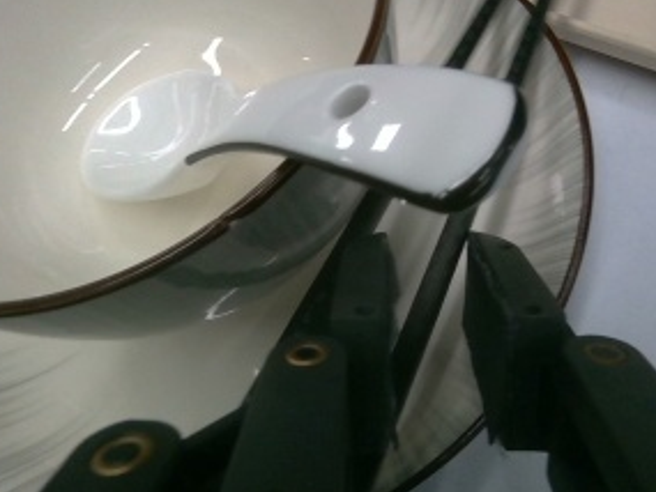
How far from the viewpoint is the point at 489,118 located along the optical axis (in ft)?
0.166

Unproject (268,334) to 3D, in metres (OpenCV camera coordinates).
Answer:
(-0.015, 0.024, 0.135)

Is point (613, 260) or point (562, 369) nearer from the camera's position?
point (562, 369)

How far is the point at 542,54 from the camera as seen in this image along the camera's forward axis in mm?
122

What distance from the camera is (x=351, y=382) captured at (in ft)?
0.237

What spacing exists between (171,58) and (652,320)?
0.144 meters

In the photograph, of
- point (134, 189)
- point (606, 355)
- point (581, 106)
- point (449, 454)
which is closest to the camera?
point (606, 355)

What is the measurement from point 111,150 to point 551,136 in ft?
0.375

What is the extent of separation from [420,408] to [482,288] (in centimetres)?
4.6

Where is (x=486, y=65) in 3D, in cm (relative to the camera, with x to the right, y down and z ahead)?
(4.5, -5.1, 13.6)

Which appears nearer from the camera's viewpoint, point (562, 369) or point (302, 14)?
point (562, 369)

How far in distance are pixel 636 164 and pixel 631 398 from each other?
103 millimetres

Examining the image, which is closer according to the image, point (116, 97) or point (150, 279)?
point (150, 279)

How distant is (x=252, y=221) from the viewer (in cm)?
7.4

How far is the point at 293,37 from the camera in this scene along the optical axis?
12.5 cm

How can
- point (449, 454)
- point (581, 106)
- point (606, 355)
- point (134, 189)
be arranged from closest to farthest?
1. point (606, 355)
2. point (449, 454)
3. point (581, 106)
4. point (134, 189)

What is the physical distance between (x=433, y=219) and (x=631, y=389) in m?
0.083

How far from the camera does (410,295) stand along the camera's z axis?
12.5 cm

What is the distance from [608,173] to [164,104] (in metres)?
0.125

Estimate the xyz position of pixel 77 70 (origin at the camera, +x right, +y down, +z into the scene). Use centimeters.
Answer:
(-6.6, -4.7, 13.8)

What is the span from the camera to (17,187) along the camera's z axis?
0.130 metres

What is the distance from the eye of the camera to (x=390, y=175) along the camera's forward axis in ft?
0.174

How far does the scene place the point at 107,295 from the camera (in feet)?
0.240
